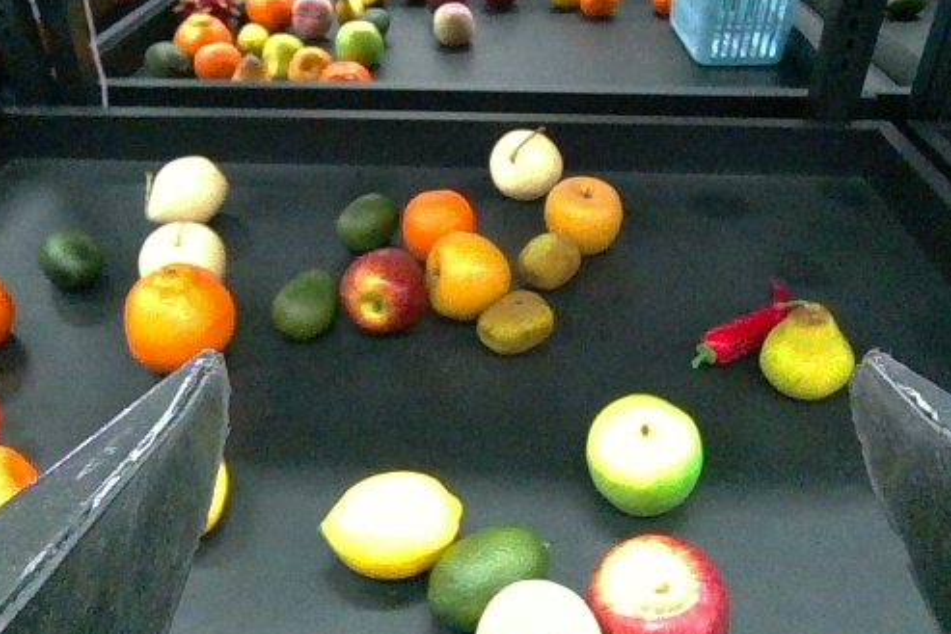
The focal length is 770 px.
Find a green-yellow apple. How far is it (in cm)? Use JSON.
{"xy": [645, 449], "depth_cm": 53.9}
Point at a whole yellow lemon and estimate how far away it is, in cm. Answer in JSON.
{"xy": [394, 523], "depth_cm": 50.2}
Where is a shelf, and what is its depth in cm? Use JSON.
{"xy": [762, 220], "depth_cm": 91.0}
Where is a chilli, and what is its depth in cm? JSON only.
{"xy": [741, 334], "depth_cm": 69.6}
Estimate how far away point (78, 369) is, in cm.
70.1
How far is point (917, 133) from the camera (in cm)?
97.8
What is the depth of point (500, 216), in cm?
92.3
